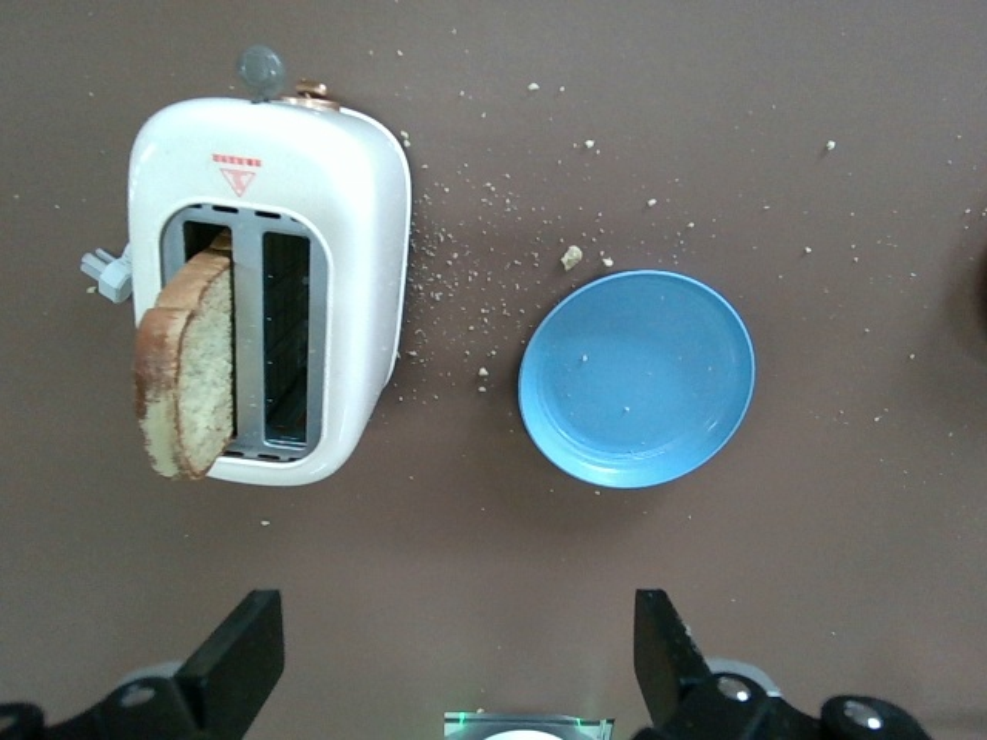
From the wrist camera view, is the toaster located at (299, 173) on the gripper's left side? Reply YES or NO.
YES

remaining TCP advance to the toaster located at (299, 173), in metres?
0.148 m

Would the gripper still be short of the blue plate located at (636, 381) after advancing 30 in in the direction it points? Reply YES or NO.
NO

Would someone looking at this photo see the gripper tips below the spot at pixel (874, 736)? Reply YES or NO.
NO

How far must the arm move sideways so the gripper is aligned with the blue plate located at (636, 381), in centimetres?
12.8 cm to the right

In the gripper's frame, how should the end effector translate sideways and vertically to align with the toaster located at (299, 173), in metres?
0.090 m to the left, then 0.152 m up

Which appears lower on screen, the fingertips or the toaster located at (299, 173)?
the fingertips

